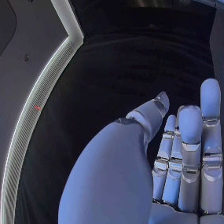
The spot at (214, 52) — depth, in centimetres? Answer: About 34.8 cm
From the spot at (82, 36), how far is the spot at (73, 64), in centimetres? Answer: About 41.6 cm
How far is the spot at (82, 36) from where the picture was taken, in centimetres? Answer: About 150.6 cm
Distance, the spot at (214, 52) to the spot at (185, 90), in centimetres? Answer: About 32.8 cm
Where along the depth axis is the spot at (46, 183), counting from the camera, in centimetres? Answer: About 81.7 cm
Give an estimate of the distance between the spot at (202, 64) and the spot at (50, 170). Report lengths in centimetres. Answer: About 151.3 cm
